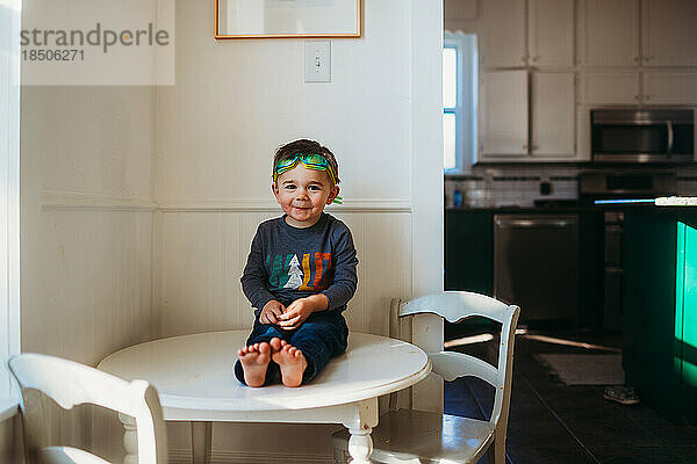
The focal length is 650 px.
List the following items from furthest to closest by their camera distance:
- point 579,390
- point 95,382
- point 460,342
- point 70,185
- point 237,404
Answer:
point 460,342
point 579,390
point 70,185
point 237,404
point 95,382

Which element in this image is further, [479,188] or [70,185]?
[479,188]

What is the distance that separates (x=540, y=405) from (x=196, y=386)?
217 cm

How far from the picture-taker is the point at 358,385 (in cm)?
122

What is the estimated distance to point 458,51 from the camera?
17.4 ft

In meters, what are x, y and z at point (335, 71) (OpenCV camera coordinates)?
(-0.04, -0.47, 1.89)

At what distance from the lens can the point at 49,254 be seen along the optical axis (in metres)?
1.29

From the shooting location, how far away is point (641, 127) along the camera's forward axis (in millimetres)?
5113

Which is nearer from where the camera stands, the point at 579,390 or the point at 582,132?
the point at 579,390

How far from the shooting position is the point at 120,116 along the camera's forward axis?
1659 millimetres

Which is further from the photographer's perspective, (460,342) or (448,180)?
(448,180)

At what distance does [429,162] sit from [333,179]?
37 cm

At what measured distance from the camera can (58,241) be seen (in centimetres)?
132

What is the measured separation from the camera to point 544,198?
5387 mm

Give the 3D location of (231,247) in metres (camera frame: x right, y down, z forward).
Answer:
(-0.34, 0.05, 1.92)

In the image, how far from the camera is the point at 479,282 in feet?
16.0

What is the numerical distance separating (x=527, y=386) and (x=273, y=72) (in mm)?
2181

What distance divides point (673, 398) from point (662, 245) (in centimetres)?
65

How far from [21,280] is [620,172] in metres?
5.02

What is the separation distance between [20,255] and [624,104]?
196 inches

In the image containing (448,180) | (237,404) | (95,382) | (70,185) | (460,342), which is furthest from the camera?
(448,180)

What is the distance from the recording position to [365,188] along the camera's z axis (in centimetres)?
189

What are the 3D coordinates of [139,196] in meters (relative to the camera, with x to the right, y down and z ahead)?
(-0.58, -0.10, 1.79)
